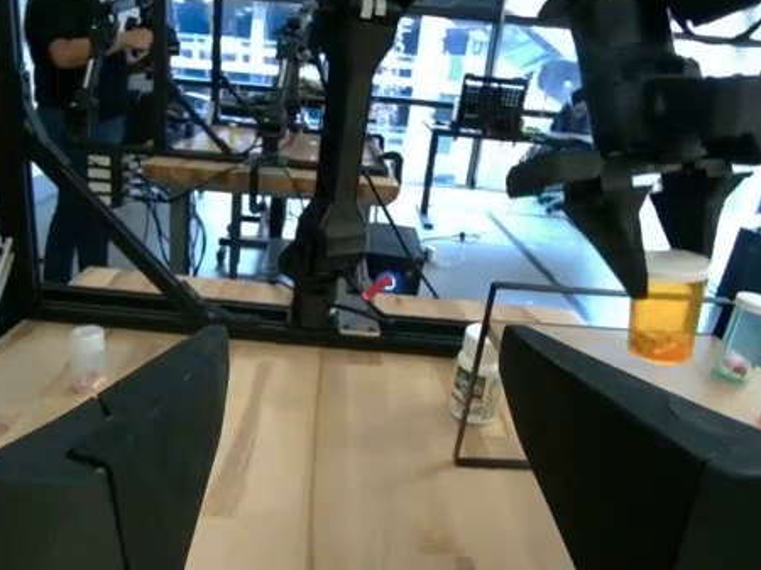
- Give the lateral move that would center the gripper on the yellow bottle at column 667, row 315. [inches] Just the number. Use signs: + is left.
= -8
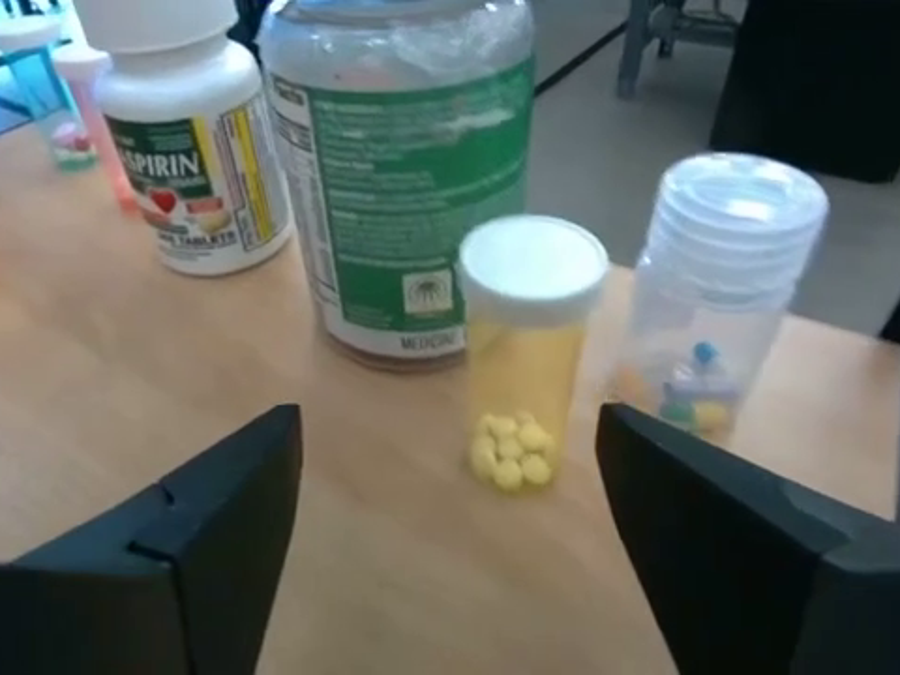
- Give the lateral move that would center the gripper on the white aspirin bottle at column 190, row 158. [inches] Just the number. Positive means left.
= 3
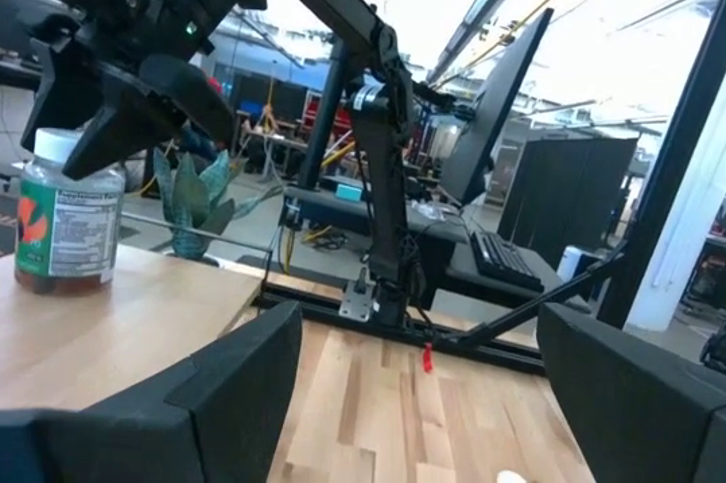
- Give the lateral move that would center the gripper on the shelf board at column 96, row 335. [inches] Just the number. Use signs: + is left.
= 8
